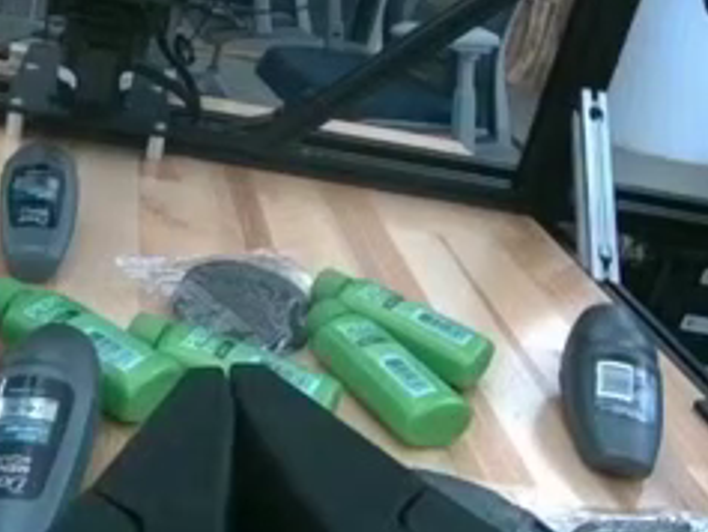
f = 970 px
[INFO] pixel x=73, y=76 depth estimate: 706mm.
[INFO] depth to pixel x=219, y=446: 83mm.
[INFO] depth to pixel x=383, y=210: 754mm.
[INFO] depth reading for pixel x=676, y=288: 874mm.
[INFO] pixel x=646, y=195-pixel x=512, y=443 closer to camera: Pixel x=512, y=443.
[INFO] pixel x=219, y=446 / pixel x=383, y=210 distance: 675mm.
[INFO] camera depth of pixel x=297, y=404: 95mm.
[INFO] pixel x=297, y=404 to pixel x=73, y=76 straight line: 664mm.
